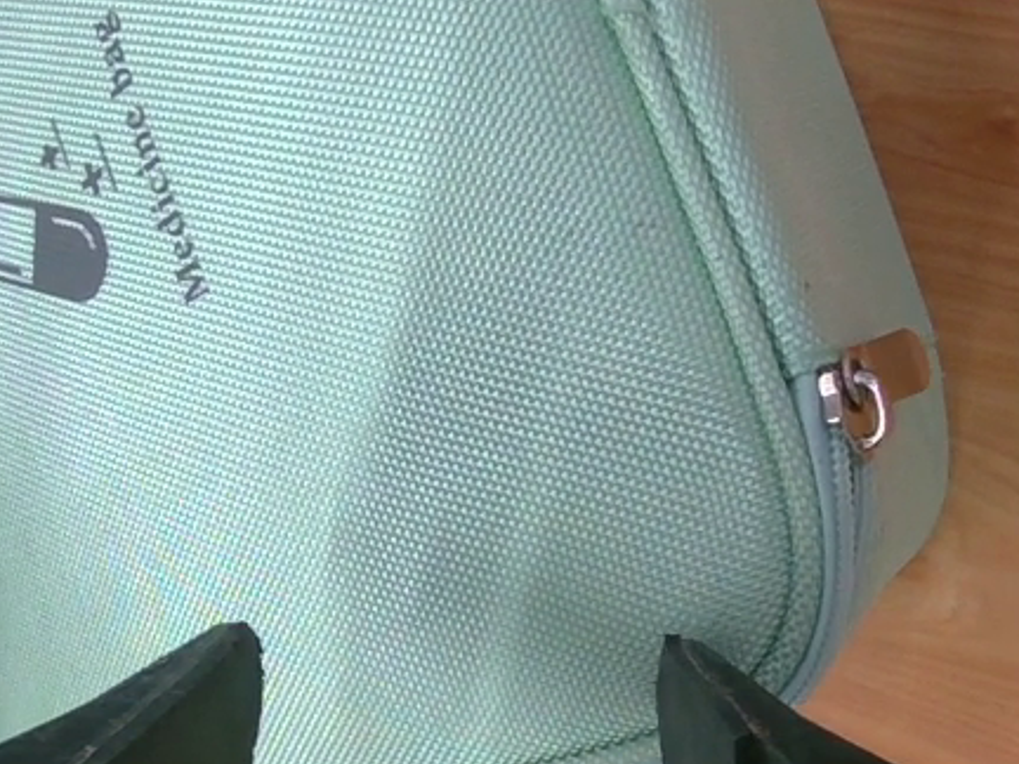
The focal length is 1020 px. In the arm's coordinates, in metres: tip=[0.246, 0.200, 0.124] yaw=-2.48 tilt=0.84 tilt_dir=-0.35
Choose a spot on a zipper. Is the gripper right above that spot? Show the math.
Zipper: at (883, 376)
Where the gripper would land: (499, 630)
Offset right in the picture ≈ 0.051 m
Offset up in the picture ≈ 0.039 m
Picture right, in the arm's axes = (cos(yaw), sin(yaw)) = (cos(-2.48), sin(-2.48)) = (-0.789, -0.614)
Picture up, in the arm's axes = (-sin(yaw), cos(yaw)) = (0.614, -0.789)
Move = offset right × picture right + offset up × picture up = 0.051 × (-0.789, -0.614) + 0.039 × (0.614, -0.789) = (-0.016, -0.062) m
Target = tip + move = (0.246, 0.200) + (-0.016, -0.062) = (0.230, 0.138) m
Distance to move = √((-0.016)² + (-0.062)²) = 0.064 m
Lined up (within 0.02 m)? 0.064 ≥ 0.02, so no
